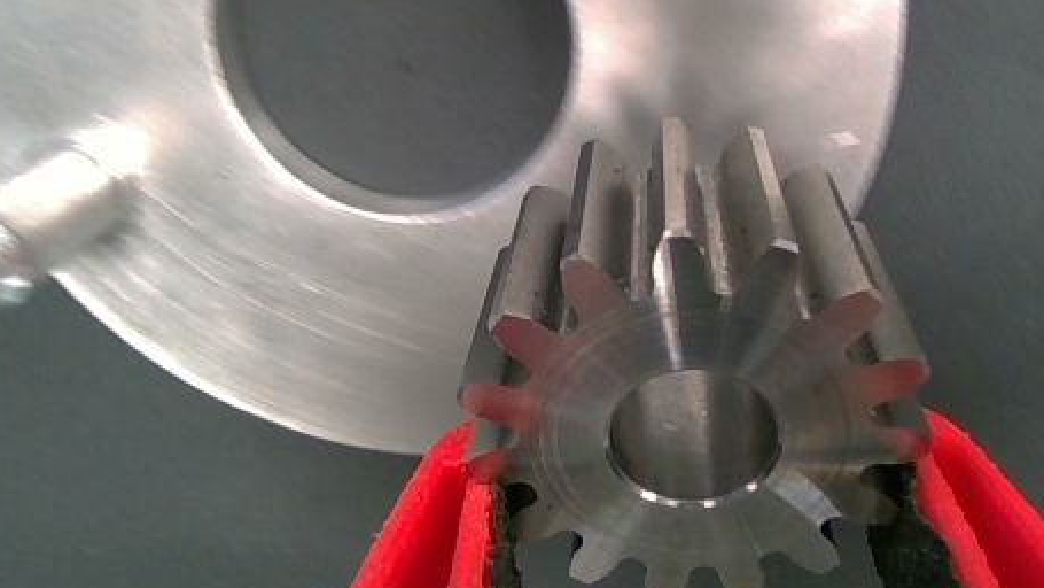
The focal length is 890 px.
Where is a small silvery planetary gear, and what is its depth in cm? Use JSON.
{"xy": [698, 366], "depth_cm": 7.7}
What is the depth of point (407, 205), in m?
0.134
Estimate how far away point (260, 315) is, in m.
0.140
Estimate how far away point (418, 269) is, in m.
0.135
